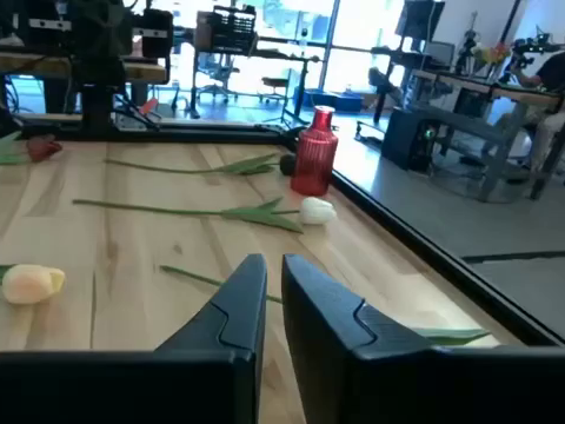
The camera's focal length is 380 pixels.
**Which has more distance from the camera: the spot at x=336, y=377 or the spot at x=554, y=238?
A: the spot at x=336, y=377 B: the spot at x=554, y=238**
B

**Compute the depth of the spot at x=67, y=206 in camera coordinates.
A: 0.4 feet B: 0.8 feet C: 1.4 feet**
C

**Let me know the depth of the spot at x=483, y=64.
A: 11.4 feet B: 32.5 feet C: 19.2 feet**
A

